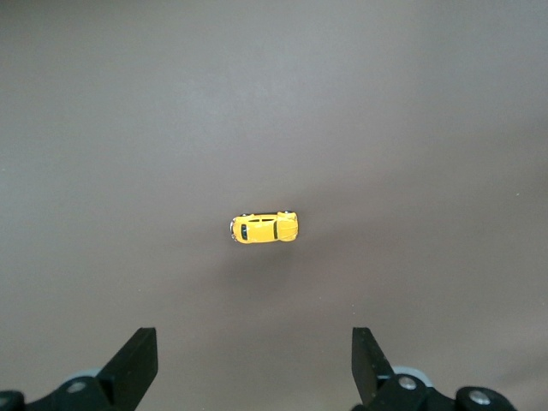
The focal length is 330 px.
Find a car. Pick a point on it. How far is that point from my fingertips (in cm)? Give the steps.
Where the fingertips would meet: pixel (255, 334), depth ≈ 16.4 cm
Car: pixel (264, 229), depth ≈ 52.7 cm
Ahead = object depth − fingertip depth = 52.7 − 16.4 = 36.3 cm
Right of the fingertips ≈ -0.9 cm
Down from the fingertips ≈ -3.1 cm
Total distance = √(ahead² + right² + down²) = √(36.3² + (-0.9)² + (-3.1)²) = 36.4 cm
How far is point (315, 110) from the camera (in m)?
0.529
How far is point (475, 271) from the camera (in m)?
0.597
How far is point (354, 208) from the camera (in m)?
0.564
